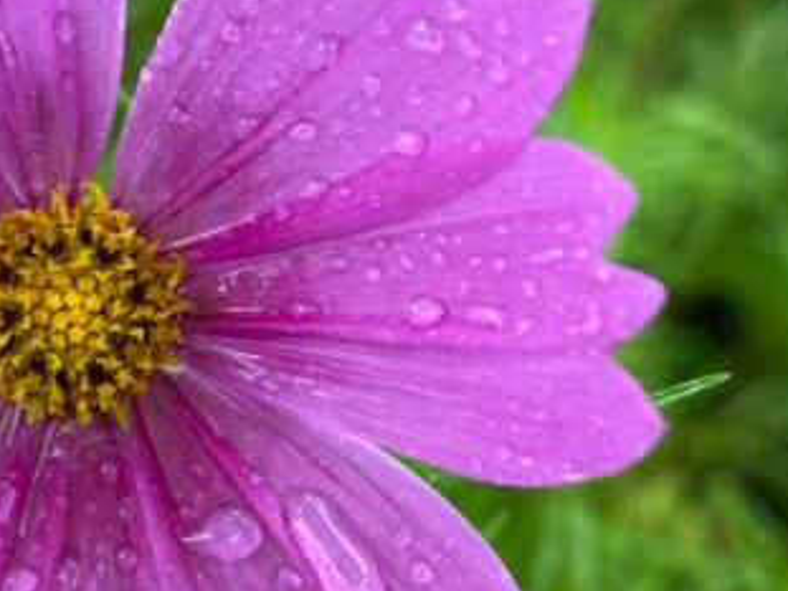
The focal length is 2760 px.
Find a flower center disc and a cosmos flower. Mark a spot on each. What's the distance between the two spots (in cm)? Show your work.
Flower center disc: pixel (67, 305), depth ≈ 15.8 cm
Cosmos flower: pixel (39, 346), depth ≈ 15.8 cm
Offset in the image plane ≈ 0.3 cm
Depth offset = 15.8 - 15.8 = 0.0 cm
Straight-line distance = √(offset in the image plane² + depth offset²) = √(0.3² + 0.0²) = 0.3 cm
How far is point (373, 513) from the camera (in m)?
0.151
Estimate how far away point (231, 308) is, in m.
0.158
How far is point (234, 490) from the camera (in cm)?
15.7
